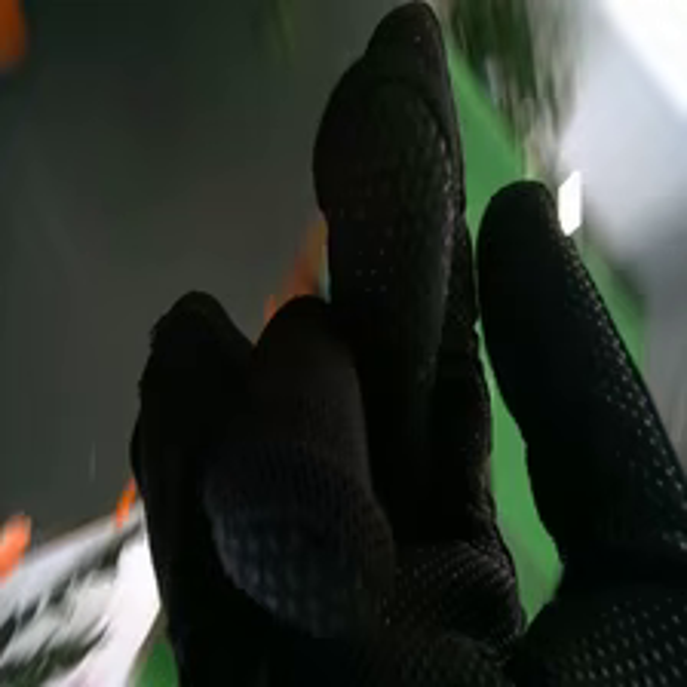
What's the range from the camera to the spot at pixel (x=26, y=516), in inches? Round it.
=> 6 inches
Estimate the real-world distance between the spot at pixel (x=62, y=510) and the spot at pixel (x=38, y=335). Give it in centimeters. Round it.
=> 7 centimeters
